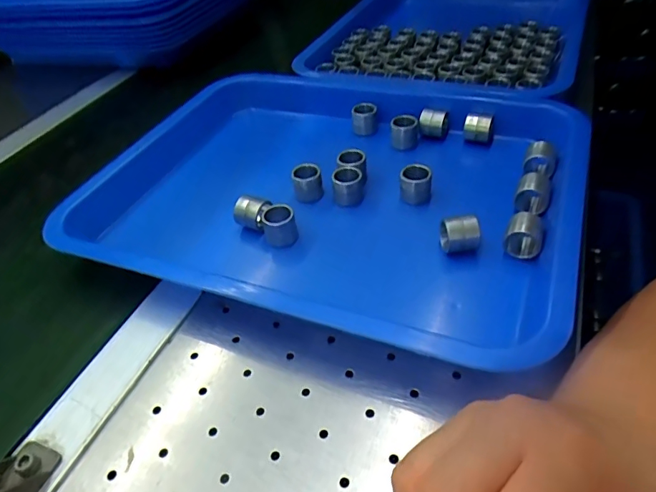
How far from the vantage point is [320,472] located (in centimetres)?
25.0

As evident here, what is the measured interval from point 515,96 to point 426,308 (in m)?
0.254

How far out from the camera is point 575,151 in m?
0.394

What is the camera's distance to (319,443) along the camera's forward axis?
0.262 m

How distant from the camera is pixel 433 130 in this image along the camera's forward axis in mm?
467

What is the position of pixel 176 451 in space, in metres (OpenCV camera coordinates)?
(-0.083, 0.113, 0.267)

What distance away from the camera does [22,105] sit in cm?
81.1

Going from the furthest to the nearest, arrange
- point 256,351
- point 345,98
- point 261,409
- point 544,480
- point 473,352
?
point 345,98 → point 256,351 → point 261,409 → point 473,352 → point 544,480

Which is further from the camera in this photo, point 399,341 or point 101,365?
point 101,365

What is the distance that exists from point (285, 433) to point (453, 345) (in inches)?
4.11

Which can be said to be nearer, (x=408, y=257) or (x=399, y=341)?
(x=399, y=341)

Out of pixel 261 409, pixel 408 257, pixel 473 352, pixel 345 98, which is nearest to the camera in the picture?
pixel 473 352

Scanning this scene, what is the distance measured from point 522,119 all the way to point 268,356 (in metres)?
0.320

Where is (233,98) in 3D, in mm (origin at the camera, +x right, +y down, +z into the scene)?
(-105, -164, 539)

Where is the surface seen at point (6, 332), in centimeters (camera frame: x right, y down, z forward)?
(-23.9, 6.4, 36.1)

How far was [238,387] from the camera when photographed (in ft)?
0.961

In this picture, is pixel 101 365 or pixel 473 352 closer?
pixel 473 352

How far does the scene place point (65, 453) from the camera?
274 mm

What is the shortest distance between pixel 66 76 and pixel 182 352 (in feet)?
2.201

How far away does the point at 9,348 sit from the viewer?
348 mm

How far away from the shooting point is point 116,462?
0.872ft

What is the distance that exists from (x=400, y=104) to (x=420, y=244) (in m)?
0.181

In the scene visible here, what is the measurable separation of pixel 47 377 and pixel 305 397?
18.0 centimetres
